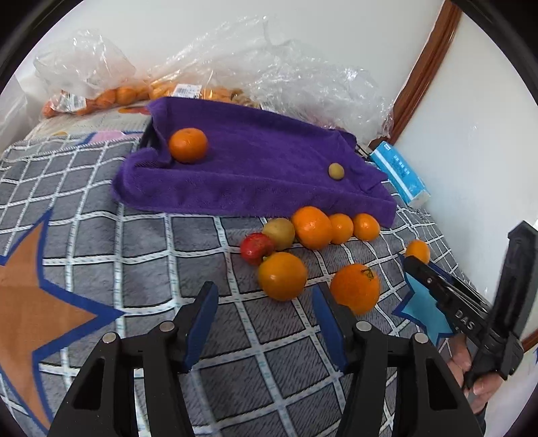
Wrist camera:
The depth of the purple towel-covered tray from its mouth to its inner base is 3.3cm.
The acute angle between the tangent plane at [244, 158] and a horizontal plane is 2°.
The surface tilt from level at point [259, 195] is 72°.
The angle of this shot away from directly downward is 50°.
